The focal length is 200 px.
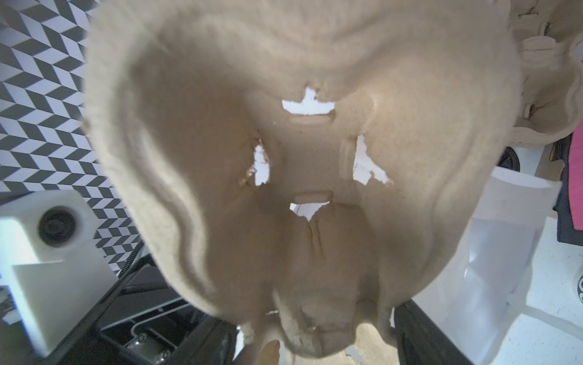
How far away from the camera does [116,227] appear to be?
0.52 metres

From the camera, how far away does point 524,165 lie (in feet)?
1.00

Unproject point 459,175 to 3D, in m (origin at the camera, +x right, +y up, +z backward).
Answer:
(0.042, 0.004, -0.058)

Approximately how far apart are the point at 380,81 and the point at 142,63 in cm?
5.7

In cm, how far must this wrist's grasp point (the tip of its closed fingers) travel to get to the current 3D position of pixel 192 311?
10.4

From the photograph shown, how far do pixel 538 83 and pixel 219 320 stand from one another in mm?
413

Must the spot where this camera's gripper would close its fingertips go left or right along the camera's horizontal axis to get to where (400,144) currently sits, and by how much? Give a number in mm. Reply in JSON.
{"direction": "right", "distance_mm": 30}

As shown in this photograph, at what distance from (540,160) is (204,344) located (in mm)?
446

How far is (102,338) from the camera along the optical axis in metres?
0.12

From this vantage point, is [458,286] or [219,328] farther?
[458,286]

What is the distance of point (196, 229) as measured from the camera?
0.06m

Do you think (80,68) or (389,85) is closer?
(389,85)

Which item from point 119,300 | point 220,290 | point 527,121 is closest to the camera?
point 220,290

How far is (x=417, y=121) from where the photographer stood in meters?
0.06

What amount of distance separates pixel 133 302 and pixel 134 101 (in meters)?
0.15

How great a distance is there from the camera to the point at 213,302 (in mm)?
67

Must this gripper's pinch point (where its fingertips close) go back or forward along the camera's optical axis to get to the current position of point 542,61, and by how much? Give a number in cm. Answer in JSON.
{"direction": "forward", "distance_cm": 15.7}

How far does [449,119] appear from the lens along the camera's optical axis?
54 millimetres

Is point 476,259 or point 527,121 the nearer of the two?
point 527,121

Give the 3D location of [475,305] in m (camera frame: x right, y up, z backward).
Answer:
(0.256, -0.167, -0.317)

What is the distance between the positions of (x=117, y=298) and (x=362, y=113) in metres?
0.19

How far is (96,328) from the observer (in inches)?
4.93

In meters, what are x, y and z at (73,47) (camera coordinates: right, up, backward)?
(-0.405, 0.228, -0.352)

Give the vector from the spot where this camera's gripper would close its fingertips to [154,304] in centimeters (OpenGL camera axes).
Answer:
(-10.4, -2.2, -4.3)

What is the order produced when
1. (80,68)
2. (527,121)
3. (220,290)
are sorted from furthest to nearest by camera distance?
(80,68) → (527,121) → (220,290)

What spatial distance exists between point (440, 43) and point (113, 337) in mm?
210

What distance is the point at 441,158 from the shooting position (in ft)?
0.19
